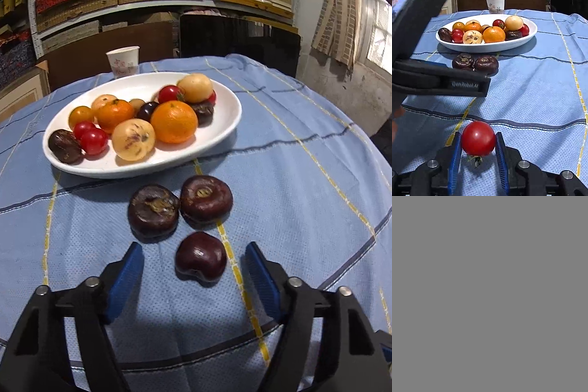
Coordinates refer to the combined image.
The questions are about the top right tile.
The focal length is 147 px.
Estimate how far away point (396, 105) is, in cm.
9.3
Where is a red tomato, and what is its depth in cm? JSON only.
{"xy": [478, 139], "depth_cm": 10.9}
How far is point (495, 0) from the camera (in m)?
0.440
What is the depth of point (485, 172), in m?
0.131
